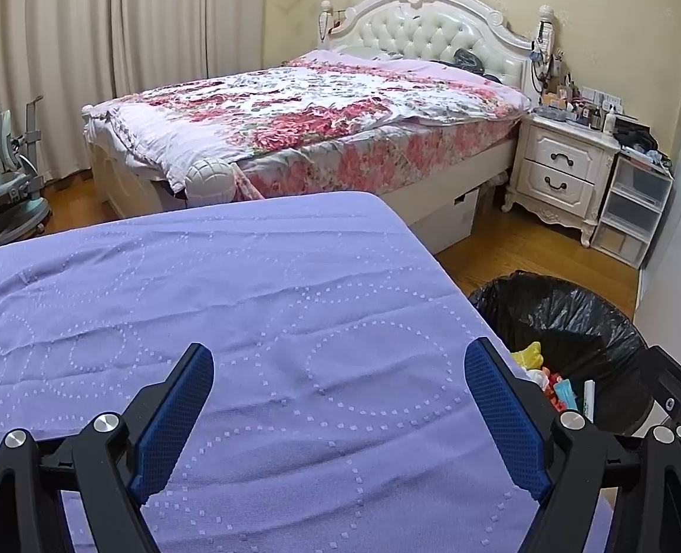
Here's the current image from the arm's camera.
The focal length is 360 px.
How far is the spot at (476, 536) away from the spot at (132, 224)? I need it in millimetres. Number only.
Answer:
486
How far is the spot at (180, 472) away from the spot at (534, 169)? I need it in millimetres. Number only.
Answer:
1911
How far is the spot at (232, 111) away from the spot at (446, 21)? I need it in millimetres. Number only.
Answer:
1793
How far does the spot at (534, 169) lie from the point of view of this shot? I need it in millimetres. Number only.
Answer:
1604
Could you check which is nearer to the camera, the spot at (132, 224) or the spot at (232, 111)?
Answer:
spot at (132, 224)
